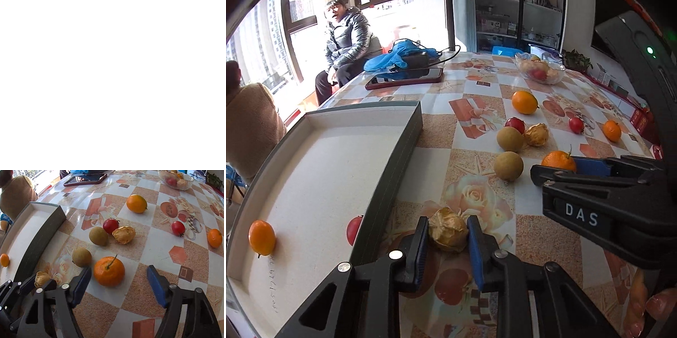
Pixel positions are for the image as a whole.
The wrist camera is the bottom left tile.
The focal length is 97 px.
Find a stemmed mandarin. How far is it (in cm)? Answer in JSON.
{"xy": [109, 271], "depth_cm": 9.3}
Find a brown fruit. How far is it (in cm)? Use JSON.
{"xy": [82, 257], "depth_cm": 11.3}
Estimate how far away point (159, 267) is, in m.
0.120
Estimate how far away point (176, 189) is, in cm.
22.4
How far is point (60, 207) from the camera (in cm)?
15.1
